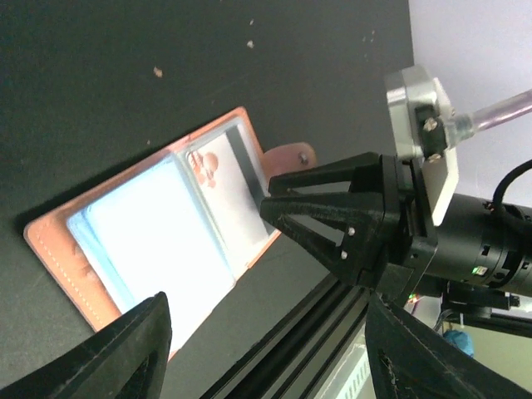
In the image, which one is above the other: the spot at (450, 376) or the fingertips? The fingertips appear above the spot at (450, 376) in the image.
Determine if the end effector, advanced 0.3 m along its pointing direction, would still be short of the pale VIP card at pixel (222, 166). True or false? False
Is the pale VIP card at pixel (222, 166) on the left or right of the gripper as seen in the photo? Hmm, left.
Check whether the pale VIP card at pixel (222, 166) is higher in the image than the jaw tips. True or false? True.
